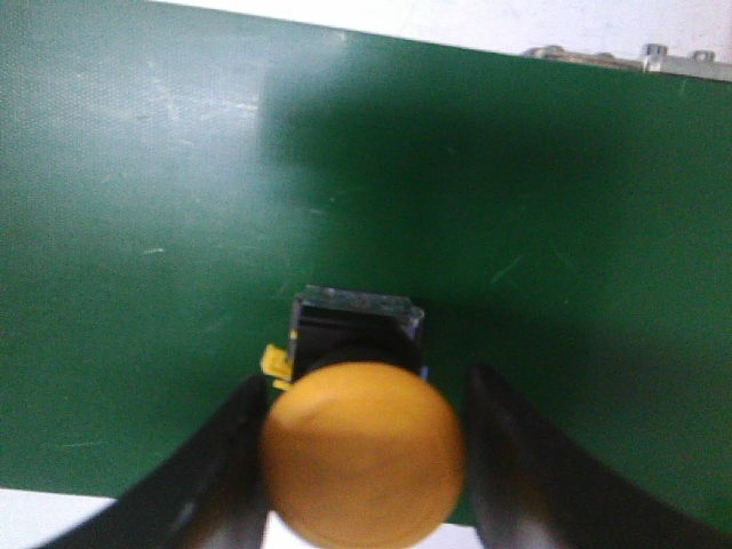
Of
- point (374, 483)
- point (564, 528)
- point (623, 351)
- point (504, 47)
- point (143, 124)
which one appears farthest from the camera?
point (504, 47)

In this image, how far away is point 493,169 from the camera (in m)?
0.167

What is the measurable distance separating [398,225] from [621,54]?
0.436 ft

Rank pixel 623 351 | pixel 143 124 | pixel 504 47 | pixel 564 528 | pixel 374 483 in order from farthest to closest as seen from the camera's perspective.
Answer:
pixel 504 47 → pixel 623 351 → pixel 143 124 → pixel 374 483 → pixel 564 528

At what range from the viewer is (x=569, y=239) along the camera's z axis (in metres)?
0.172

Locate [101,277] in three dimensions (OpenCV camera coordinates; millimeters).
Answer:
(-77, 5, 166)

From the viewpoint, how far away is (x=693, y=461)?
0.617 ft

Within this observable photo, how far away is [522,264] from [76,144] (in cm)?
13.4

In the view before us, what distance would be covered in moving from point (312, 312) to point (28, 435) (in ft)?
0.371

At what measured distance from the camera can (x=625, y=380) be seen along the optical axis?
0.181 metres

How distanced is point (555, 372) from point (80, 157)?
15.6cm

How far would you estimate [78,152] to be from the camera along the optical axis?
159mm

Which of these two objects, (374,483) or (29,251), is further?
(29,251)

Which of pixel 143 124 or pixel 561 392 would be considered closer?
pixel 143 124

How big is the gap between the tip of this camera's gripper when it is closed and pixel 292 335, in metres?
0.040

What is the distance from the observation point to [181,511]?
0.069 meters

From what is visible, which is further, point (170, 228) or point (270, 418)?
point (170, 228)

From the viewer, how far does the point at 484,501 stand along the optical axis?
0.111 metres

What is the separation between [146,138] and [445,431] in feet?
0.379

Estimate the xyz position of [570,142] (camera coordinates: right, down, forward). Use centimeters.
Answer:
(6.1, -3.5, 16.6)

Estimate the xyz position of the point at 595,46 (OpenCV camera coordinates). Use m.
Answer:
(0.093, -0.086, 0.228)

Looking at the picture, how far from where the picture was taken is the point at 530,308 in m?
0.175

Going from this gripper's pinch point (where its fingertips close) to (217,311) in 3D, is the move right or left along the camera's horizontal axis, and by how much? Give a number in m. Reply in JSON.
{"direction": "left", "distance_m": 0.047}

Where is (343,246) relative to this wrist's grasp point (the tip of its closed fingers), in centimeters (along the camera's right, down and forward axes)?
(-0.9, -3.6, 5.2)

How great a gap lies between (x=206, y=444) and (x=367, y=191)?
9.7 centimetres

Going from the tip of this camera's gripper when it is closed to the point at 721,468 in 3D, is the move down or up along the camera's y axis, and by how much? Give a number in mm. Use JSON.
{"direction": "down", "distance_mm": 37}

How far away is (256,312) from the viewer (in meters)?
0.171
